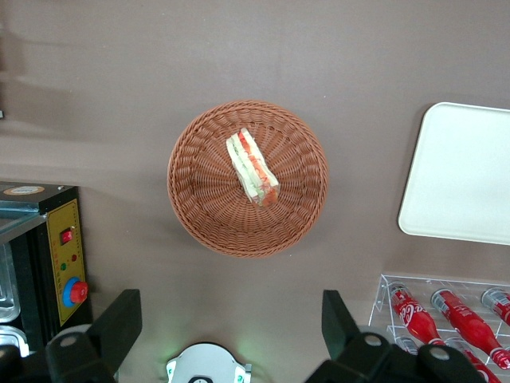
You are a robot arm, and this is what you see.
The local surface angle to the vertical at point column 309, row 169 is 36°.
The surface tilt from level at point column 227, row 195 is 2°.
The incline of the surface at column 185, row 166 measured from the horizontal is 58°.
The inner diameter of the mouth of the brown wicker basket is 274 mm.
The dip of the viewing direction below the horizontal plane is 75°.
